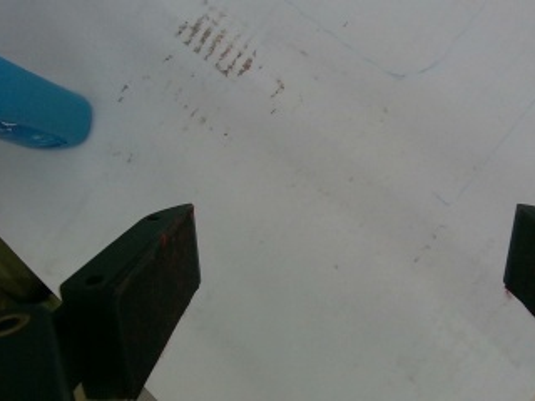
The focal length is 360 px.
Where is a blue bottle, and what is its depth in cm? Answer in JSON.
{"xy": [20, 109], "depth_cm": 26.5}
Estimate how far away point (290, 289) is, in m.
0.286
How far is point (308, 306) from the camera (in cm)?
28.3
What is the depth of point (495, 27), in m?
0.287
